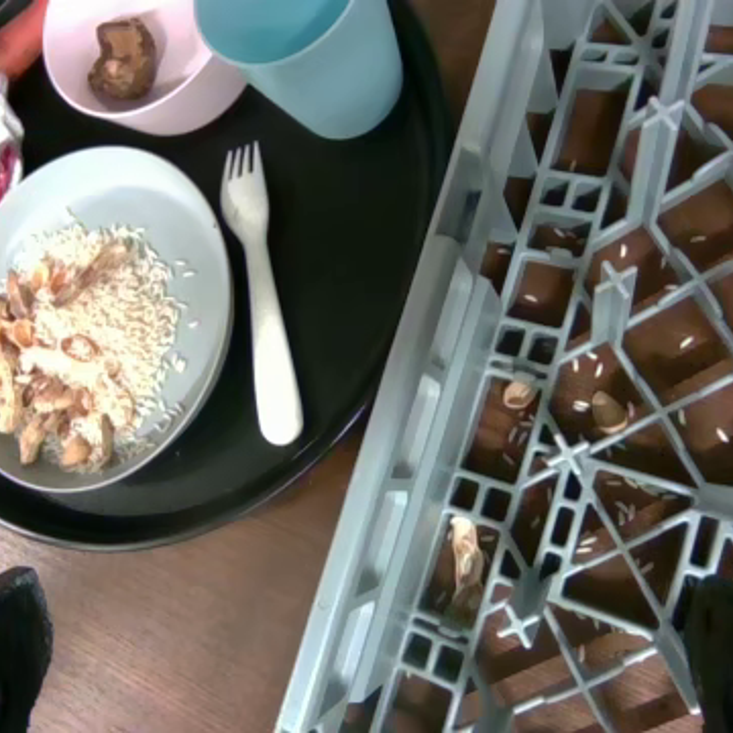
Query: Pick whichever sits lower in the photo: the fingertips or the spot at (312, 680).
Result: The spot at (312, 680) is lower in the photo.
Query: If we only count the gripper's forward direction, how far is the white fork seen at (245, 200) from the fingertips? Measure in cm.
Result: It's 26.7cm.
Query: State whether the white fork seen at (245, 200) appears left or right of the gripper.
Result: The answer is left.
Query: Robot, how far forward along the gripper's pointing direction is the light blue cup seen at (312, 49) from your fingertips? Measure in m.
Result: The light blue cup seen at (312, 49): 0.208m.
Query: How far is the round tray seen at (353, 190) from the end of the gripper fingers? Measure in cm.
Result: It's 26.4cm.
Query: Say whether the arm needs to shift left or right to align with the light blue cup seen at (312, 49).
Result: For the light blue cup seen at (312, 49), it's left.
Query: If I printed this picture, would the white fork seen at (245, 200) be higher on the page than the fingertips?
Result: Yes.
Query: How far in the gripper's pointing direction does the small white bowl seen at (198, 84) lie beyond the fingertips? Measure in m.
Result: Approximately 0.276m.
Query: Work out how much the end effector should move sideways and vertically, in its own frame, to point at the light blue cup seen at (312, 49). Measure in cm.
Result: To center the light blue cup seen at (312, 49) on the tool axis, the gripper moves 1.9cm left and 7.6cm up.
